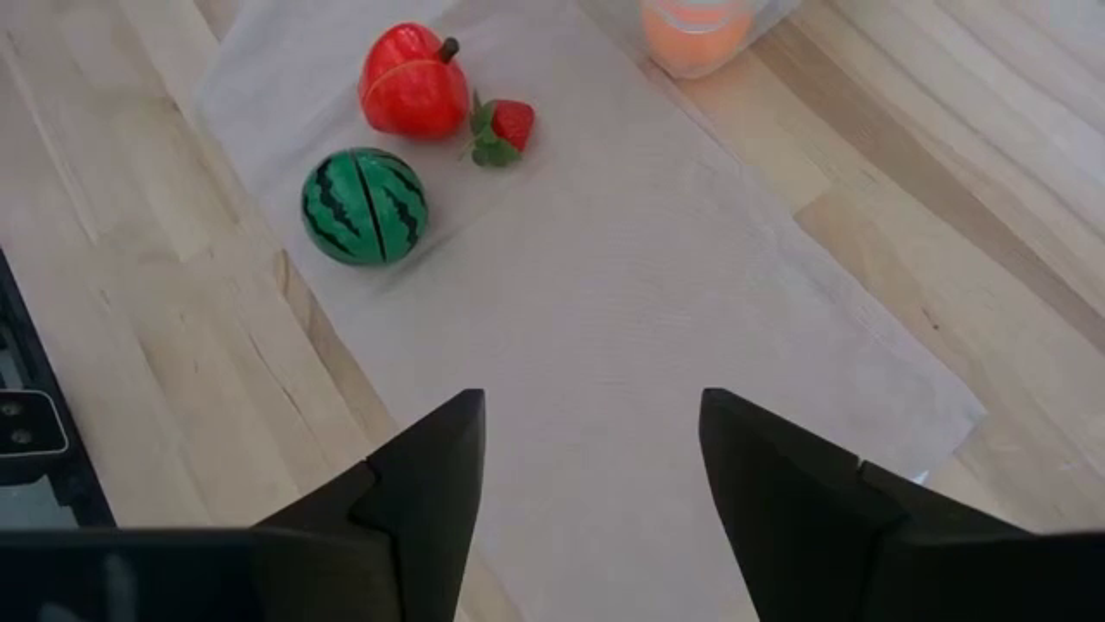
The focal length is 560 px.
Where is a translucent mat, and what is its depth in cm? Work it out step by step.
Location: (693, 329)
Opposite edges: (406, 423), (700, 129)
Apparent size = √((700 − 406)² + (423 − 129)²) = 416 px
Physical size ≈ 22.6 cm
Distance from the camera = focal length × physical size / apparent size = 560 × 22.6 / 416 = 30.4 cm
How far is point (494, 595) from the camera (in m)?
0.277
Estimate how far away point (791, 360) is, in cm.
27.6
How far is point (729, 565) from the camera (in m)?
0.262
